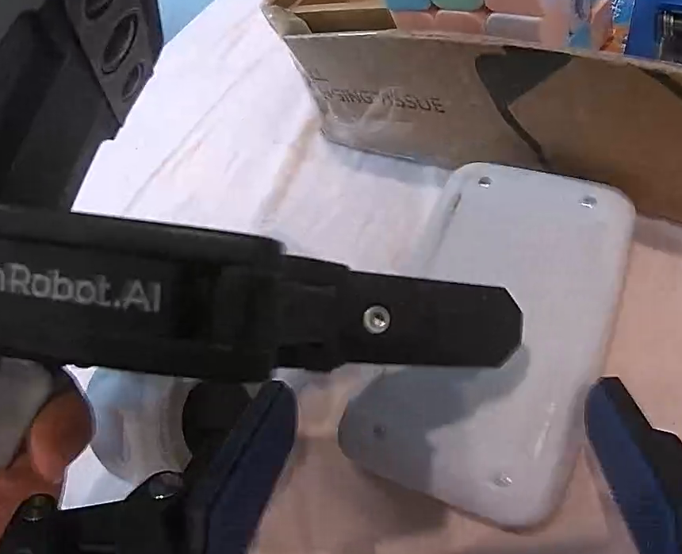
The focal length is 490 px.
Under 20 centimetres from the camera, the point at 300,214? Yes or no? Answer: No
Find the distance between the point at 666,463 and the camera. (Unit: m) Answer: 0.072 metres
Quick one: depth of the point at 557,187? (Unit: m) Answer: 0.172 metres
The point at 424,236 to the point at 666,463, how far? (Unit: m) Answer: 0.138 metres
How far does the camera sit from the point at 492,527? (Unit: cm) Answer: 14.0 centimetres
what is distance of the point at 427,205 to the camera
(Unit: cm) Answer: 20.9 centimetres
